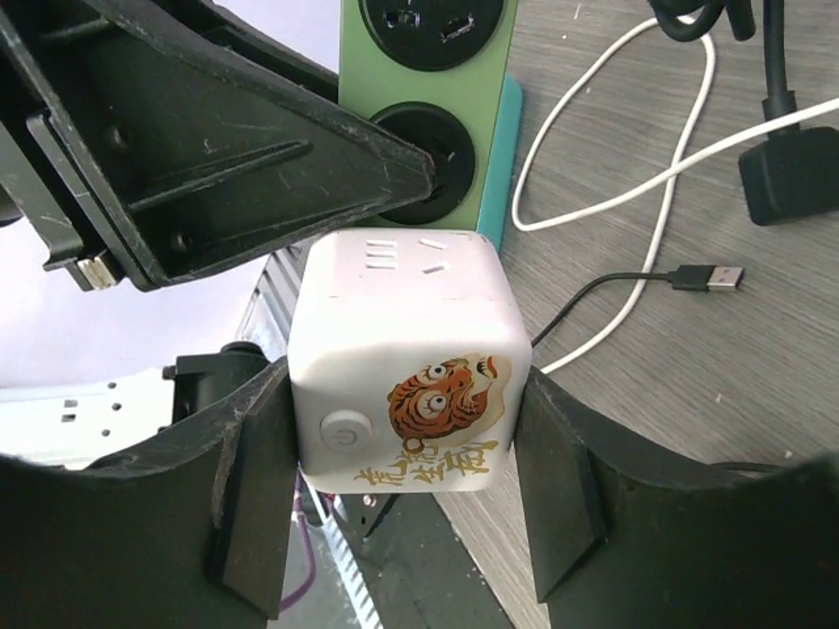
Prompt: What width must the gripper clear to close on the tiger sticker?
Response: around 1.1 inches

Prompt: Say the depth of the tiger sticker.
Response: around 4.8 inches

